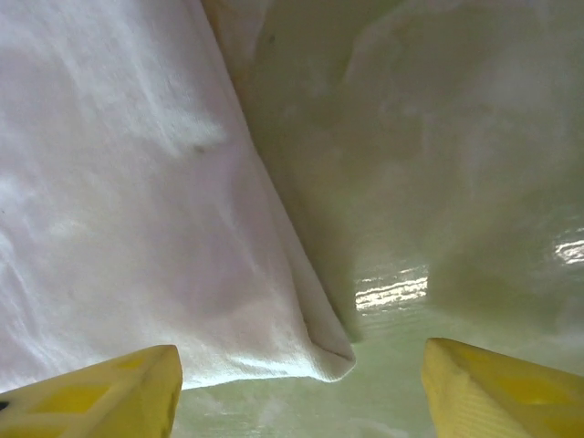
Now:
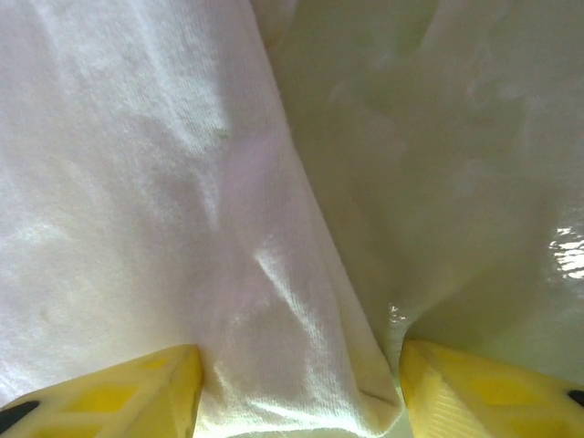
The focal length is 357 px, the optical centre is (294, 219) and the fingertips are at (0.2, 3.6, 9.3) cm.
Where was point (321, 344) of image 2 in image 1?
[279, 303]
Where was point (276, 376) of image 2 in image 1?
[248, 334]
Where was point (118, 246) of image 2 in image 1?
[127, 238]
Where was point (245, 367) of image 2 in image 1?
[223, 330]
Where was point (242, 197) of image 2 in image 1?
[215, 198]
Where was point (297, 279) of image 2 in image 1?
[258, 254]
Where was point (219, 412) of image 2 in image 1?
[206, 370]
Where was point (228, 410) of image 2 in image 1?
[213, 366]
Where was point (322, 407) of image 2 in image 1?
[284, 354]
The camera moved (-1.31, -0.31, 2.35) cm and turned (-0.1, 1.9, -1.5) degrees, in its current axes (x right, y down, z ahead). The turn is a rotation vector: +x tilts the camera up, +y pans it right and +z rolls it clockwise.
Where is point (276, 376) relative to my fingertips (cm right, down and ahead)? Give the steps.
Same point in image 1: (248, 334)
Lens distortion: small
With the camera's turn undone = (248, 334) rotated by (0.1, -1.9, 1.5) degrees = (233, 332)
Shift in y = 332 - 376 = -44 px
Pixels from centre = 332 - 219 = 113 px
Depth = (focal length * move down - pixels from centre * move ahead) / shift = (357 * (-0.31) - 113 * 2.35) / (-44) = (-110.67 - 265.55) / (-44) = -376.22 / (-44) = 8.6 cm
Right of the camera = (x - centre x) * depth / focal length = (276 - 294) * 8.6 / 357 = -0.4 cm
Down from the camera = (y - centre y) * depth / focal length = (376 - 219) * 8.6 / 357 = 3.8 cm
From the fingertips = (right, down, depth) - fingertips = (-0.4, 3.8, 8.6) - (0.2, 3.6, 9.3) = (-0.6, 0.2, -0.7) cm
Between the fingers? yes
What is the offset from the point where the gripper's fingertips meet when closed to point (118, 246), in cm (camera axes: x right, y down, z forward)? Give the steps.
Same point in image 1: (127, 238)
Lens distortion: small
With the camera's turn undone = (127, 238) rotated by (0.1, -1.9, 1.5) degrees = (112, 233)
Shift in y = 233 - 246 = -13 px
Pixels from centre = 233 - 219 = 14 px
Depth = (focal length * move down - pixels from centre * move ahead) / shift = (357 * (-0.31) - 14 * 2.35) / (-13) = (-110.67 - 32.9) / (-13) = -143.57 / (-13) = 11.0 cm
Right of the camera = (x - centre x) * depth / focal length = (118 - 294) * 11.0 / 357 = -5.4 cm
Down from the camera = (y - centre y) * depth / focal length = (246 - 219) * 11.0 / 357 = 0.8 cm
From the fingertips = (right, down, depth) - fingertips = (-5.4, 0.8, 11.0) - (0.2, 3.6, 9.3) = (-5.6, -2.8, 1.7) cm
Between the fingers? no
